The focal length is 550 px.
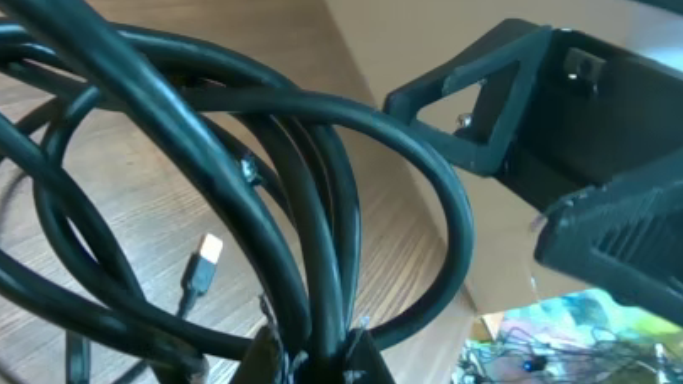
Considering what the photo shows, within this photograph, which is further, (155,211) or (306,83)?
(306,83)

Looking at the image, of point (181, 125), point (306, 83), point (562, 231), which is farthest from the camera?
point (306, 83)

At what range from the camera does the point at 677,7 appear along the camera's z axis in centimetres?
18.2

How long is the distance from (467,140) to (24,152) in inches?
6.62

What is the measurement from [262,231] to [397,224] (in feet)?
2.454

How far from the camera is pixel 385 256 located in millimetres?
775

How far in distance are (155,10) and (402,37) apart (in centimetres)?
40.9

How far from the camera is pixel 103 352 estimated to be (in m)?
0.402

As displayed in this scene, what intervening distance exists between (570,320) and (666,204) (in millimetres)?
2601

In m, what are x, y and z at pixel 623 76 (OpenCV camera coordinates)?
(0.101, -0.042, 0.197)

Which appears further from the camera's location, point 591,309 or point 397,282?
point 591,309

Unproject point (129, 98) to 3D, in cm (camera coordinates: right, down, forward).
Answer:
(-2.9, -1.3, 7.2)

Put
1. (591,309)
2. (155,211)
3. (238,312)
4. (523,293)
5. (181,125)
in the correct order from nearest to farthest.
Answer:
(181,125)
(155,211)
(238,312)
(523,293)
(591,309)

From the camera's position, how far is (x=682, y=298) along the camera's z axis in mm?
170

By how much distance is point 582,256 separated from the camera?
15.4 cm

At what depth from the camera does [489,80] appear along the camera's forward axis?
8.84 inches

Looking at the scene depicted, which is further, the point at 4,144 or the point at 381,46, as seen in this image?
the point at 381,46

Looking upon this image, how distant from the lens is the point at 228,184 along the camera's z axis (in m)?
0.084

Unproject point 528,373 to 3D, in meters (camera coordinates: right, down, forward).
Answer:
(0.877, 0.850, 2.652)

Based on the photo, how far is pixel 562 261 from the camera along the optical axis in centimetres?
15.3

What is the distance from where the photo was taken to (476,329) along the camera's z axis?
941 millimetres

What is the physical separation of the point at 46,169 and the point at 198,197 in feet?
1.409

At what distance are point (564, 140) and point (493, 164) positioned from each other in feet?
0.098
